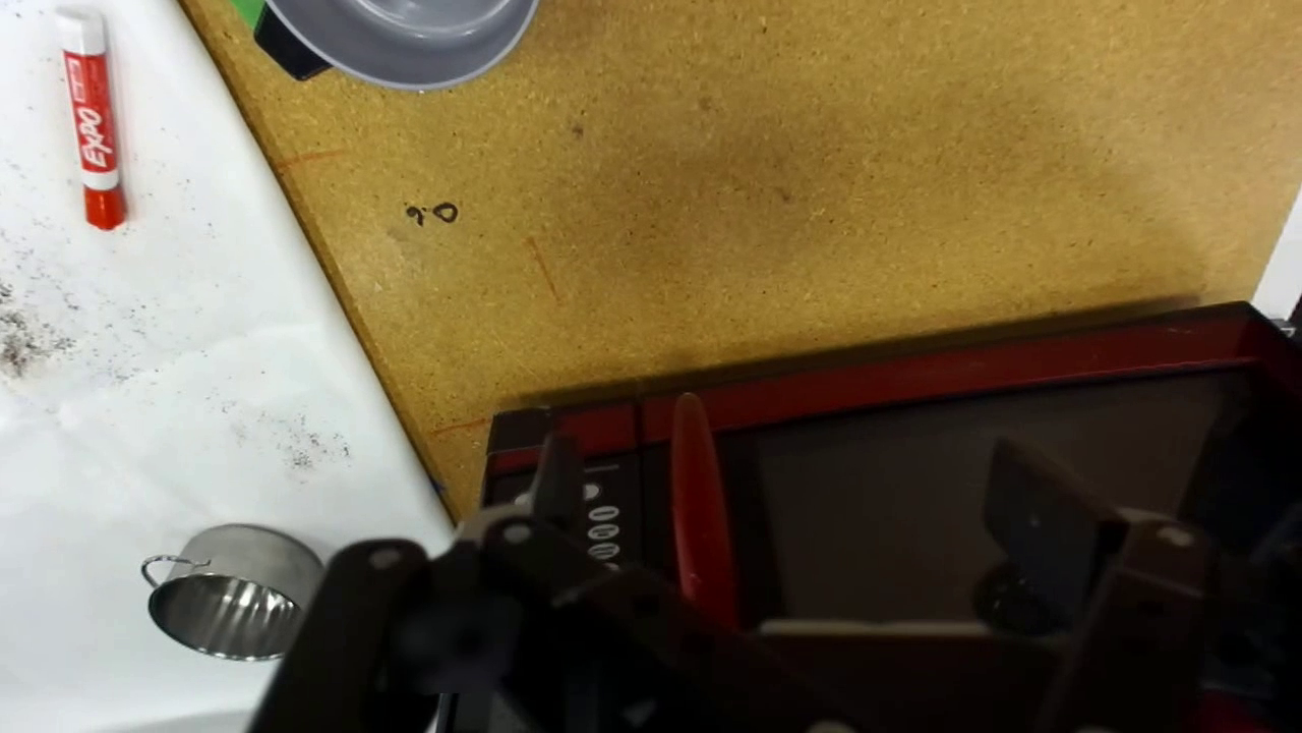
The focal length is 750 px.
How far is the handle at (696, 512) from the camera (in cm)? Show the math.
True size: about 2.7 cm
Edges: (672, 515), (726, 509)
Size in the image = sqrt((726 - 672)^2 + (515 - 509)^2) = 54 px
Distance from the camera = focal length * true size / size in the image = 750 * 2.7 / 54 = 37.5 cm
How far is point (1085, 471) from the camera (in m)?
0.393
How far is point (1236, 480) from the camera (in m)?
0.374
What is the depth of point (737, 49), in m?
0.388
